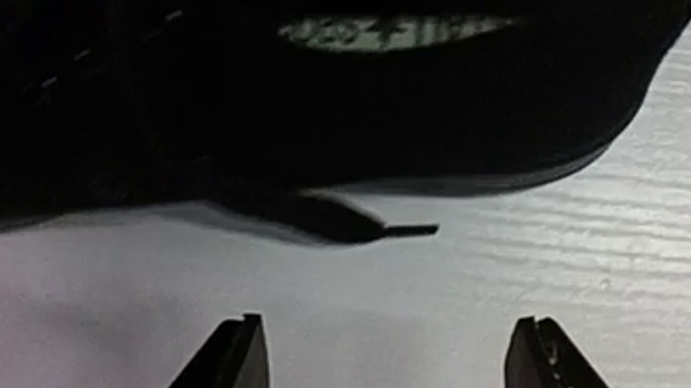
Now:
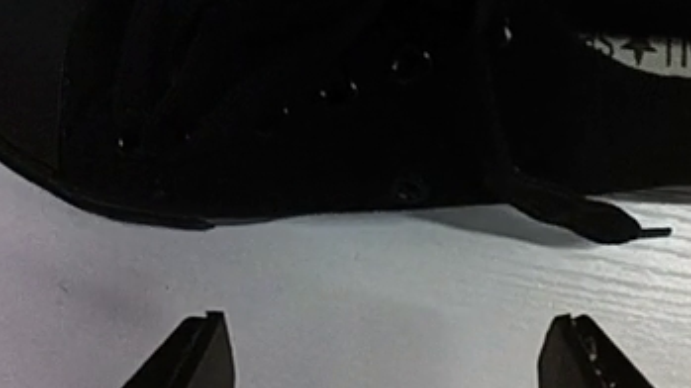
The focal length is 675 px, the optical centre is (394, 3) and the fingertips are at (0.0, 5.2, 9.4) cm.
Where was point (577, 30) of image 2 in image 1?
[303, 17]
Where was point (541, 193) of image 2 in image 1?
[236, 187]
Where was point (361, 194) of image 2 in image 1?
[75, 195]
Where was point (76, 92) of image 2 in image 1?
out of view
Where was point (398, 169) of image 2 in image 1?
[96, 166]
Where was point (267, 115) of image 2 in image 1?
out of view
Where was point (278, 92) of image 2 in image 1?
out of view
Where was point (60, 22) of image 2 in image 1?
out of view
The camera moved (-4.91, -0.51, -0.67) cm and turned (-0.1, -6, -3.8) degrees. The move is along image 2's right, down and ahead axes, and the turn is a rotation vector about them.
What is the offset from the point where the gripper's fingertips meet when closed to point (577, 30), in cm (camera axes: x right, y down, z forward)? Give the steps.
Same point in image 1: (303, 17)
Lens distortion: small
Without the rotation = (303, 17) rotated by (0.1, 6, 3.8) degrees = (373, 12)
Parallax in x = 373 - 577 = -204 px
Pixels from centre = 373 - 394 = -21 px
Depth = (focal length * move right - pixels from centre * move ahead) / parallax = (675 * (-4.91) - (-21) * (-0.67)) / (-204) = (-3314.25 - 14.07) / (-204) = -3328.32 / (-204) = 16.3 cm
Right of the camera = (x - centre x) * depth / focal length = (577 - 394) * 16.3 / 675 = 4.4 cm
Down from the camera = (y - centre y) * depth / focal length = (30 - 3) * 16.3 / 675 = 0.7 cm
Offset = (right, down, depth) - fingertips = (4.4, 0.7, 16.3) - (0.0, 5.2, 9.4) = (4.4, -4.5, 6.9) cm
If I closed now, would that point be between the fingertips? no
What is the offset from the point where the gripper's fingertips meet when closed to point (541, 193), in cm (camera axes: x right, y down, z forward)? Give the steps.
Same point in image 1: (236, 187)
Lens distortion: small
Without the rotation = (236, 187) rotated by (0.1, 6, 3.8) degrees = (298, 174)
Parallax in x = 298 - 541 = -243 px
Pixels from centre = 298 - 394 = -96 px
Depth = (focal length * move right - pixels from centre * move ahead) / parallax = (675 * (-4.91) - (-96) * (-0.67)) / (-243) = (-3314.25 - 64.32) / (-243) = -3378.57 / (-243) = 13.9 cm
Right of the camera ≈ 3.2 cm
Down from the camera ≈ 4.1 cm
Offset = (right, down, depth) - fingertips = (3.2, 4.1, 13.9) - (0.0, 5.2, 9.4) = (3.2, -1.1, 4.5) cm
If I closed now, would that point be between the fingertips? no
